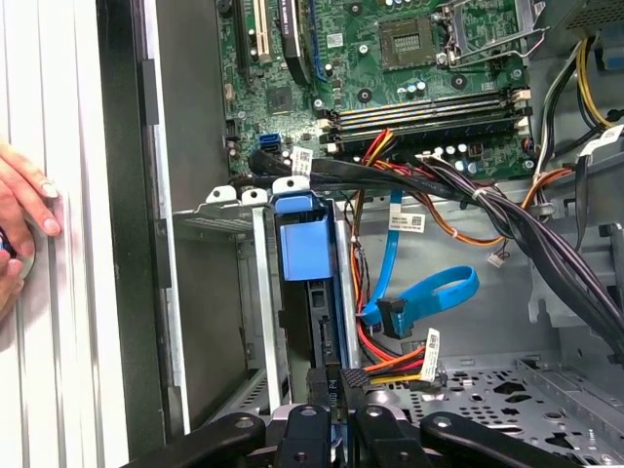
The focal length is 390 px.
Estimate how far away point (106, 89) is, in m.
0.18
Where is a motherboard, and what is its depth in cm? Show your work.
Location: (324, 73)
Edge pixels: (224, 90), (526, 90)
Size in the image = 526 - 224 = 302 px
Physical size: about 24.0 cm
Distance = focal length * physical size / size in the image = 390 * 24.0 / 302 = 31.0 cm
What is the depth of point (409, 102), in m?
0.31
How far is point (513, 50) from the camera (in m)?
0.29
